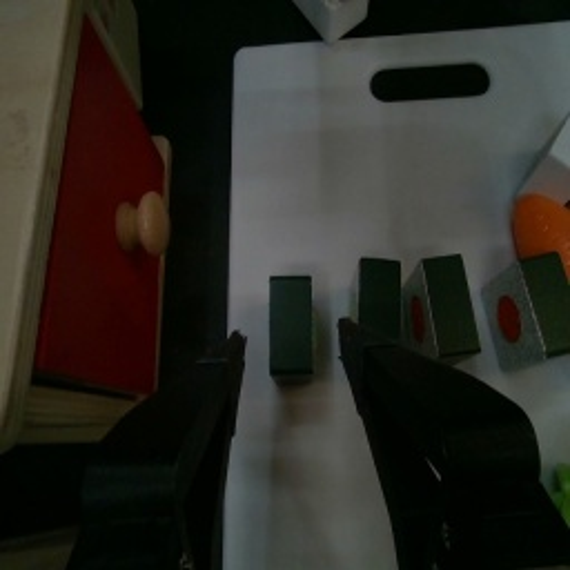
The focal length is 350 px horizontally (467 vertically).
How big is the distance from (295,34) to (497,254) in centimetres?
17.6

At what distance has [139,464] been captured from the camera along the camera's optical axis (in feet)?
0.230

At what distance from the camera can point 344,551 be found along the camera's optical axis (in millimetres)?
178

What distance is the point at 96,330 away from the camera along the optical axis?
142 mm

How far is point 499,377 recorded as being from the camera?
190 millimetres

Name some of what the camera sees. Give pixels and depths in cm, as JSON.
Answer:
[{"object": "red knobbed lid", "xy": [99, 201], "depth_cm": 14.8}, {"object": "white cutting board", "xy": [310, 179], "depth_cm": 22.2}]

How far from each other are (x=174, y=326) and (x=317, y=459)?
10.1 centimetres

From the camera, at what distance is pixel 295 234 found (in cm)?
21.5

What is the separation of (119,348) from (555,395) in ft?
0.738

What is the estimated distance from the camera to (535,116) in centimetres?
22.3

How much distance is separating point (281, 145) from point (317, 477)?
15.3 cm

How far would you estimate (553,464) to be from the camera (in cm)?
17.9

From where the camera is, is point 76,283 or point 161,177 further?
point 161,177

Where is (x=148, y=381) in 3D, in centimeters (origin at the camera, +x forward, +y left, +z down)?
(18.9, 7.5, 3.8)

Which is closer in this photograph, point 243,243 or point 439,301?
point 439,301

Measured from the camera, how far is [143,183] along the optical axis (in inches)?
7.54

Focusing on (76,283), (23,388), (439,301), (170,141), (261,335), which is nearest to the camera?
(23,388)

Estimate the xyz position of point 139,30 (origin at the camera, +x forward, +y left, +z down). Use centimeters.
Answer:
(25.8, 10.9, -14.4)
